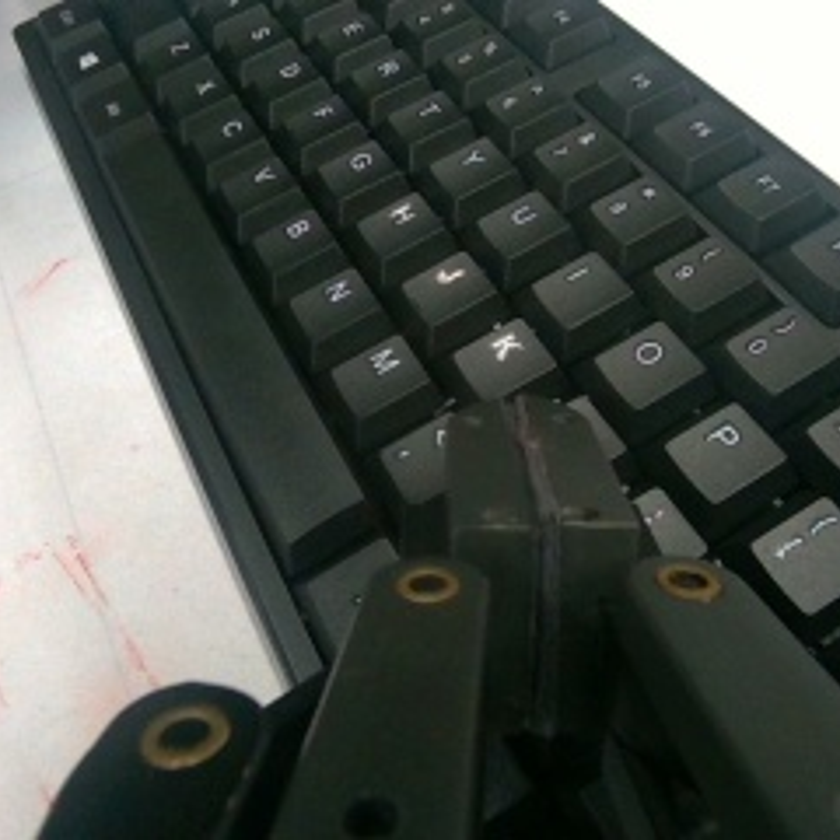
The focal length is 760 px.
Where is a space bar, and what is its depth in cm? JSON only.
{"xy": [299, 481], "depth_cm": 12.4}
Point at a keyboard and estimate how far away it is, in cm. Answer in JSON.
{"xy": [435, 208], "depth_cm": 15.5}
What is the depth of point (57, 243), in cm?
18.6
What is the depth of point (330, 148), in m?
0.162
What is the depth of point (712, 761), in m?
0.052
